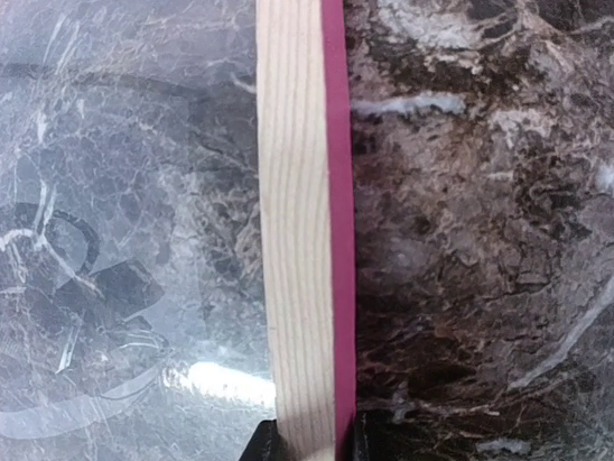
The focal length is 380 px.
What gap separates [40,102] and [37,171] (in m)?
0.03

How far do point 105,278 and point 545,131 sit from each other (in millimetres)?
141

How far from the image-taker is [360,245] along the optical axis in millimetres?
91

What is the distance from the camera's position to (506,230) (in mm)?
78

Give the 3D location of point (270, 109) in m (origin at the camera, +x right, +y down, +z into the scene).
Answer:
(-0.007, -0.025, 0.075)

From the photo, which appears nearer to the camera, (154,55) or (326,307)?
(326,307)

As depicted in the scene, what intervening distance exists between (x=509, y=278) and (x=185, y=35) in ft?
0.37

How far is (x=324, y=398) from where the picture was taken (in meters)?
0.08

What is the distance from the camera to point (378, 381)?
0.09 metres

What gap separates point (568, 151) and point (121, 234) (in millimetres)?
132

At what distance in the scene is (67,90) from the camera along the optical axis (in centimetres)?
12.6

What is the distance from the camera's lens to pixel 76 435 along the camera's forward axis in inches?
5.87

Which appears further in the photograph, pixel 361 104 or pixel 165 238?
pixel 165 238

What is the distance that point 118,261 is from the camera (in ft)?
0.40

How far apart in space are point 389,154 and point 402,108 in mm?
11

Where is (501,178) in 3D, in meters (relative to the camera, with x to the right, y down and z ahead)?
(0.043, -0.012, 0.078)

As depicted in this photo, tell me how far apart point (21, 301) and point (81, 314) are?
0.180 ft

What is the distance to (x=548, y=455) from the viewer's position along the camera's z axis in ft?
0.25

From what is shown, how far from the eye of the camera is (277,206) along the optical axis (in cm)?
7.6

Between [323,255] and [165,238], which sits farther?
[165,238]

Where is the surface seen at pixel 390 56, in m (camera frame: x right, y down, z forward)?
(0.020, -0.041, 0.084)
